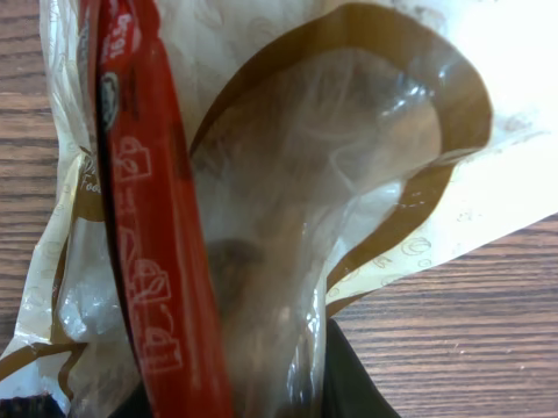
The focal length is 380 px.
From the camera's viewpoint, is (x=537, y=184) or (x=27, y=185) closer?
(x=27, y=185)

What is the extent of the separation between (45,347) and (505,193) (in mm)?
162

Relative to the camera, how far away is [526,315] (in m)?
0.15

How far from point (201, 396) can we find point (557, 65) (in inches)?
5.82

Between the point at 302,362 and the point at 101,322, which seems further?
the point at 101,322

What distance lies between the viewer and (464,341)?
0.15 meters

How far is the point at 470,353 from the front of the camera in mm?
152

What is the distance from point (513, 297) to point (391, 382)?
0.06 meters

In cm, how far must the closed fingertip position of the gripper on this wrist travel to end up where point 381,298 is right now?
6.6

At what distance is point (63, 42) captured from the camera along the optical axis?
0.348ft

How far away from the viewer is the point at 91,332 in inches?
4.30

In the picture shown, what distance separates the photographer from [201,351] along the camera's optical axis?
0.218 feet

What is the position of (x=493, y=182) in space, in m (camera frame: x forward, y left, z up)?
(0.136, -0.074, 0.009)

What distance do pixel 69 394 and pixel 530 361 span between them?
16.9 centimetres

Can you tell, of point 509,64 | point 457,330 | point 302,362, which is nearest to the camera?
point 302,362

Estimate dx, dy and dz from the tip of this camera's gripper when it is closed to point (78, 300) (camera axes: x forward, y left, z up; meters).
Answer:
(0.014, 0.051, 0.007)

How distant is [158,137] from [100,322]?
0.231ft

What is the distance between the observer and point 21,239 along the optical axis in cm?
11.8

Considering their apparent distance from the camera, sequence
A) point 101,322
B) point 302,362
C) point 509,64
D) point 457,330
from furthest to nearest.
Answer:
point 457,330, point 509,64, point 101,322, point 302,362

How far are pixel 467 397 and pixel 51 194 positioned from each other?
0.570 ft

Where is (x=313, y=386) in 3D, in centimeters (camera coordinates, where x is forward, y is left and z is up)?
(6.5, -0.6, -3.0)

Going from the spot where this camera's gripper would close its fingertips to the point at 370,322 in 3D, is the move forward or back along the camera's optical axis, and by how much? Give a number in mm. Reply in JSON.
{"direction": "forward", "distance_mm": 48}

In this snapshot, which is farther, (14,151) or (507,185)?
(507,185)

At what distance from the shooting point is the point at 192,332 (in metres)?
0.07

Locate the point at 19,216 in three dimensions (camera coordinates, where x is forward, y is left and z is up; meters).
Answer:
(0.117, 0.086, -0.002)

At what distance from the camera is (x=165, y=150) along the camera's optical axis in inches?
2.64

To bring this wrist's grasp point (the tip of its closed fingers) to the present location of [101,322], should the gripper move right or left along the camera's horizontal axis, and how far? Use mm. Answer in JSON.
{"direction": "left", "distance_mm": 44}
